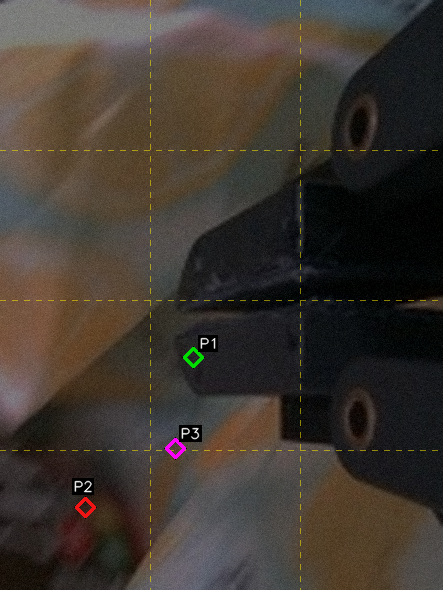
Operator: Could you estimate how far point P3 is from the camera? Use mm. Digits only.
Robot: 174
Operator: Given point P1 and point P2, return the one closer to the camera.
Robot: point P1
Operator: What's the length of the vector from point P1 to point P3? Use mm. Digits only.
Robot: 68
